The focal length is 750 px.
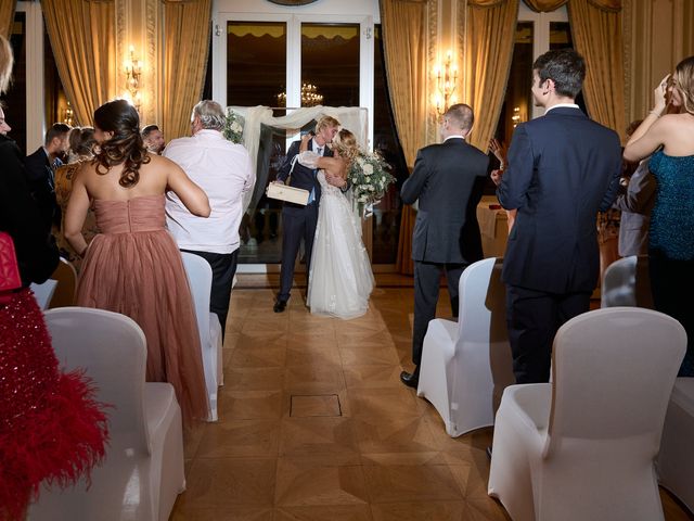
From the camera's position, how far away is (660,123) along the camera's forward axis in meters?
3.04

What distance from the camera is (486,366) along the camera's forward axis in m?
3.64

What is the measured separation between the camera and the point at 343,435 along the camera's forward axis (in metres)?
3.71

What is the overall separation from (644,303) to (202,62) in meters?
6.35

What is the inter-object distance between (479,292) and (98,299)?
1.72 metres

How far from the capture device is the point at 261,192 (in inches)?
344

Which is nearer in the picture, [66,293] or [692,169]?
[692,169]

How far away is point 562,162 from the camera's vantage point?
307 centimetres

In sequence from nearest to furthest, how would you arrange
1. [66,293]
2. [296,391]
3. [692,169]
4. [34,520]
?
[34,520]
[692,169]
[66,293]
[296,391]

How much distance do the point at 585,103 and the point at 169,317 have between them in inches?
273

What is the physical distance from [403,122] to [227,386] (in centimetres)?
503

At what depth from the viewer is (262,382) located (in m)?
4.61

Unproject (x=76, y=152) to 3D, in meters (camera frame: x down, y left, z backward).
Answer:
(-0.79, 1.97, -5.43)

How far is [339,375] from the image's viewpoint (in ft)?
15.7

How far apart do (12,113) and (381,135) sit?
173 inches

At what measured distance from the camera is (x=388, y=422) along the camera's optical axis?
3.89 metres

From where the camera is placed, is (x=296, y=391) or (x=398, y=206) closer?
(x=296, y=391)

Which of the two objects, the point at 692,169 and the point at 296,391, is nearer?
the point at 692,169

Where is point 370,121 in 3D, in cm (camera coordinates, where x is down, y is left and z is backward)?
(-168, -28, -900)

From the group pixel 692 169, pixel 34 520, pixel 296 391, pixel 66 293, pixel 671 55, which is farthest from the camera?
pixel 671 55

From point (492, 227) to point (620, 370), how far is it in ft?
16.3

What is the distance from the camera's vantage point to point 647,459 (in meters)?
2.48

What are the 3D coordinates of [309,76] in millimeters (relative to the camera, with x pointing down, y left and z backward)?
(-2206, 449, -8953)
